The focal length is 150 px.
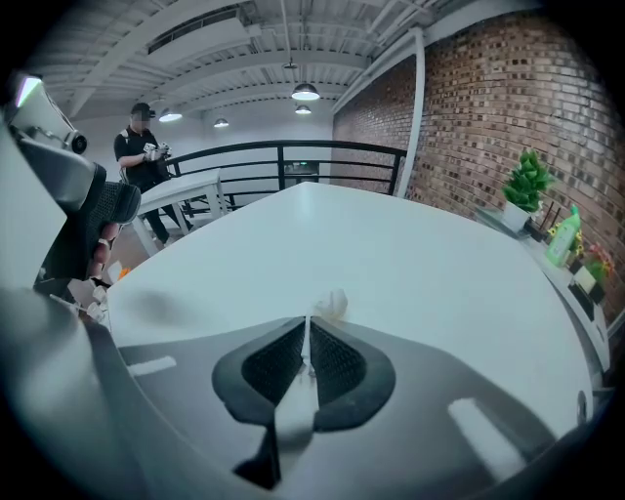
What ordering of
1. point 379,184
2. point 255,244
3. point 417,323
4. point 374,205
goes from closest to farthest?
point 417,323, point 255,244, point 374,205, point 379,184

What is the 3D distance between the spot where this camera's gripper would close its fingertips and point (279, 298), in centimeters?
3.7

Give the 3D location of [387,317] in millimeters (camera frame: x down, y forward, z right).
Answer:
(68, 118, 70)

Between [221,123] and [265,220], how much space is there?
5.993 meters

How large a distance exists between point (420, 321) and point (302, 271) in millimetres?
133

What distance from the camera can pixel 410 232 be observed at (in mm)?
239

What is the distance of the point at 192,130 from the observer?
348.4 centimetres

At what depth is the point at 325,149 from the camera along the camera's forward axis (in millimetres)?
4660

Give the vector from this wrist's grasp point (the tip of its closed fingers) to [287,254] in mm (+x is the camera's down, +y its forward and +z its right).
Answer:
(-40, 82, -24)

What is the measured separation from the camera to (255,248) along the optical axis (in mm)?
196

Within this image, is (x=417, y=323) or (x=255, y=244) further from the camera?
(x=255, y=244)

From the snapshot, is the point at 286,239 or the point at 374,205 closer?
the point at 286,239

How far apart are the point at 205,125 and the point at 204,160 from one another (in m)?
1.365

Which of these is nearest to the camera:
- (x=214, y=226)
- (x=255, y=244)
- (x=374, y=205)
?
(x=255, y=244)

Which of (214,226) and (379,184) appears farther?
(379,184)

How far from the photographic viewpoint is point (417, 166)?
132.6 centimetres

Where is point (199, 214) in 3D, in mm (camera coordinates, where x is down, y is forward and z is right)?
(-471, 1983, -1764)

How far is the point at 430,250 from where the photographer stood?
7.78 inches

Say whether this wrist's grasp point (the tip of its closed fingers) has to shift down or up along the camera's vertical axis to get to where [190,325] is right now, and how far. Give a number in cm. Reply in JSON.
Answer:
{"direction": "down", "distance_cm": 2.1}

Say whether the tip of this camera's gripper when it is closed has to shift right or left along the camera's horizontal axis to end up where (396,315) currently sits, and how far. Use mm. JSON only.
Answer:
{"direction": "right", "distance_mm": 88}

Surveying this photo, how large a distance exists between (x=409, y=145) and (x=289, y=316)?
1.887 metres

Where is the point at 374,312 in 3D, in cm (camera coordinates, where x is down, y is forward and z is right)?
(6.4, 12.4, 5.9)

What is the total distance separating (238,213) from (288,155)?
5.482 meters

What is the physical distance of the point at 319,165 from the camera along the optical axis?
4956 millimetres

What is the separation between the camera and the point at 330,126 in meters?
4.194

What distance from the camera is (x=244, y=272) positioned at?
159 mm

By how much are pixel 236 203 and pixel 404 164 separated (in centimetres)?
449.2
